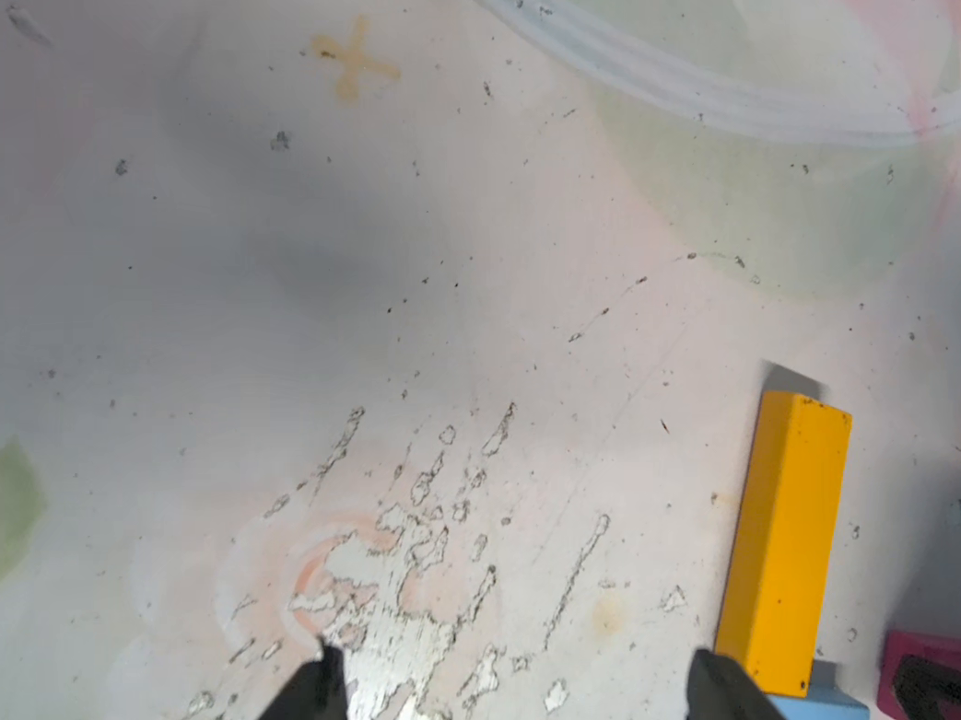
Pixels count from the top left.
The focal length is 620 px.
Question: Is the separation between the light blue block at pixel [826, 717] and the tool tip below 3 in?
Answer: no

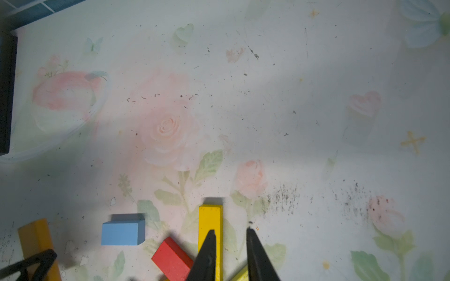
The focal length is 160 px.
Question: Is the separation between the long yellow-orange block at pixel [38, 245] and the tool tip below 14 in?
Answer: yes

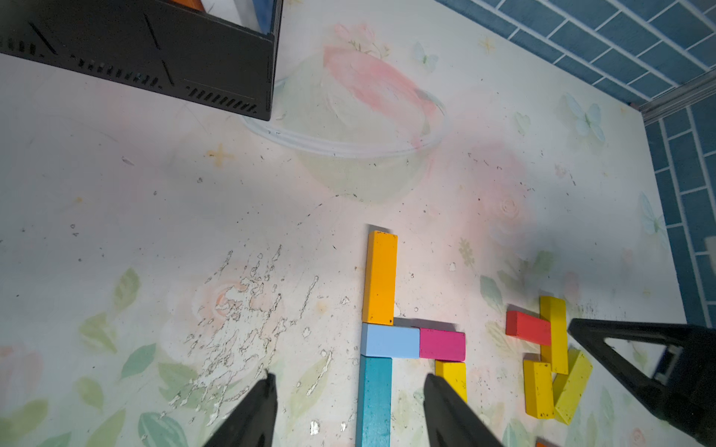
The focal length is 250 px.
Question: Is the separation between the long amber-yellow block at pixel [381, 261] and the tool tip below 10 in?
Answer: yes

